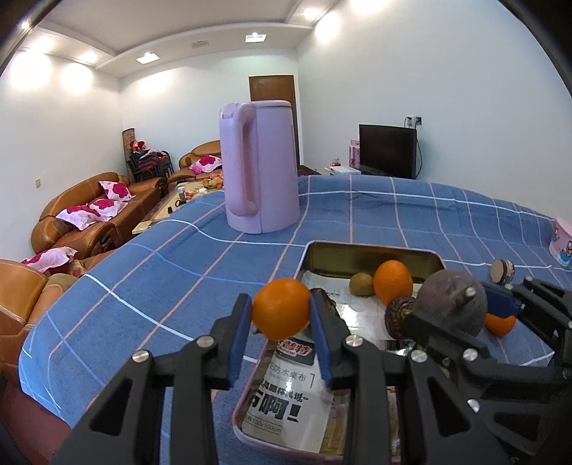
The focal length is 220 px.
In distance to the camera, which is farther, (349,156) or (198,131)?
(198,131)

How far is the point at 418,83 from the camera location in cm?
107.7

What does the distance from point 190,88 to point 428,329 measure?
450.1 cm

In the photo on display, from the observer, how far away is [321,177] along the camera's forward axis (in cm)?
44.3

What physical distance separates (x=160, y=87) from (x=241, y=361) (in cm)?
465.1

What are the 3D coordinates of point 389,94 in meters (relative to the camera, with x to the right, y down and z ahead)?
(0.991, -1.349, 1.445)

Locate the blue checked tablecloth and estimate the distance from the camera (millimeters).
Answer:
(178,264), 275 millimeters

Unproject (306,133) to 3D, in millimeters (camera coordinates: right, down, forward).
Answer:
(508, -2090, 3741)

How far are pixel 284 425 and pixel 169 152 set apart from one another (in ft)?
14.378

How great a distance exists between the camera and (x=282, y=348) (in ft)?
0.528

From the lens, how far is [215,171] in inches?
115.85

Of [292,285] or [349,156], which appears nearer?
[292,285]

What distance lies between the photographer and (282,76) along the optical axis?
3313mm

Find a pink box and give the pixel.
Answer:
[562, 241]

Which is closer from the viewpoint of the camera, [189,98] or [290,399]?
[290,399]

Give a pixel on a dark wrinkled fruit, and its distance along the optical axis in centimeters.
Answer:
(398,316), 15.2 centimeters

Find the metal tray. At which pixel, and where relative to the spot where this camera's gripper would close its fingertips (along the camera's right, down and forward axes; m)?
[371,247], offset (0.097, -0.032, 0.085)

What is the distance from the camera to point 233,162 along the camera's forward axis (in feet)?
0.829

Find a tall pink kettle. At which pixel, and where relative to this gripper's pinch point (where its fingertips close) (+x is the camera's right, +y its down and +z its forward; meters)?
[259, 168], offset (-0.030, -0.147, 0.178)

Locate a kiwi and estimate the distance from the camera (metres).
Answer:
(361,284), 0.205 metres

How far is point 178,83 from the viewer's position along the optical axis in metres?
2.924

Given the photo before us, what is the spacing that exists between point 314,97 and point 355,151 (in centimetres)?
168.0

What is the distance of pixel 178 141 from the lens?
344.4 centimetres
